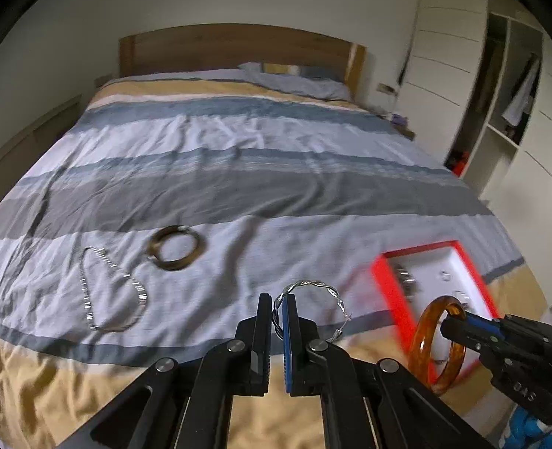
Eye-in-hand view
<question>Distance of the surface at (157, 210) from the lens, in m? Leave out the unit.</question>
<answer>0.335</answer>
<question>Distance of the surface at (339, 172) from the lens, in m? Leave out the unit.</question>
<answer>0.513</answer>
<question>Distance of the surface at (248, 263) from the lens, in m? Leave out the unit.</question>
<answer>0.286</answer>
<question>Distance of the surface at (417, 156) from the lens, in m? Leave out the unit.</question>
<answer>0.750</answer>
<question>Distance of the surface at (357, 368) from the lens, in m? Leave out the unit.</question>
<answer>0.066</answer>
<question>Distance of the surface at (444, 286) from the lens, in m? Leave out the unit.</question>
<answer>0.299</answer>
